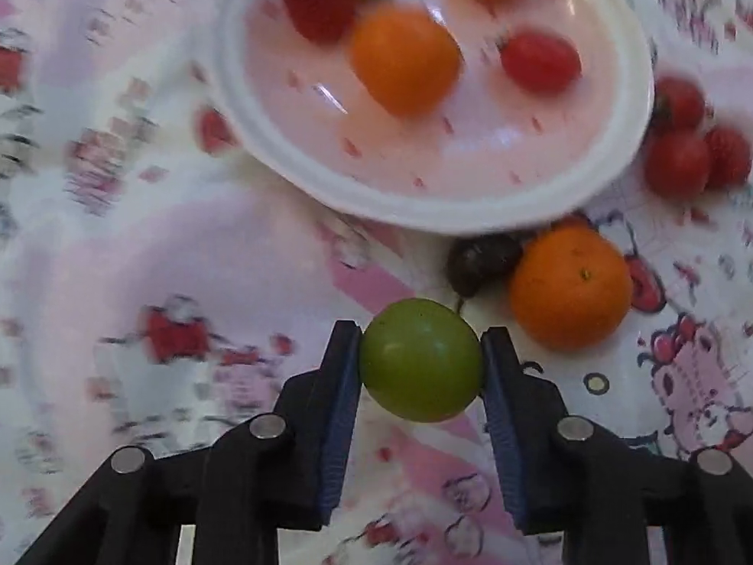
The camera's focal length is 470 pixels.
When it comes to actual width, the wider of the plate @ [498, 157] and the cherry tomato @ [540, 61] is the plate.
toward the green fruit @ [422, 358], the camera-relative depth direction for the plate @ [498, 157]: closer
Pushing the cherry tomato @ [540, 61] to the green fruit @ [422, 358] moves it, in depth from the camera, closer
Left/right direction to push the green fruit @ [422, 358] to the cherry tomato @ [540, 61]: right.
For it to be horizontally centred in the picture, the plate @ [498, 157] would have to travel to the left.
